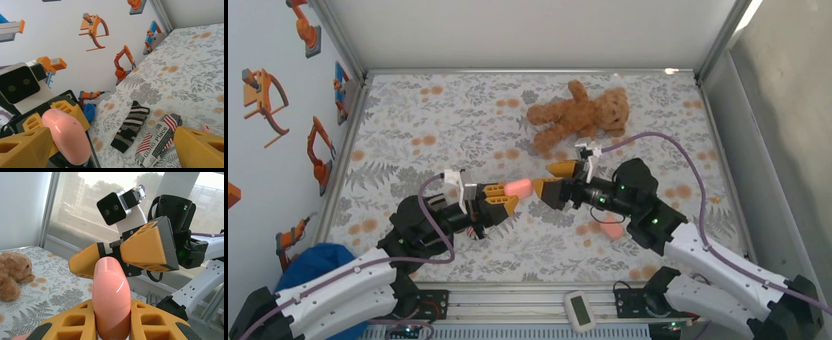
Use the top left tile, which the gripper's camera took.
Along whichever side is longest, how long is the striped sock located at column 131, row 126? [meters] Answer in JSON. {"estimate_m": 0.162}
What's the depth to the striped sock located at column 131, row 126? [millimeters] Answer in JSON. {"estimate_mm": 453}
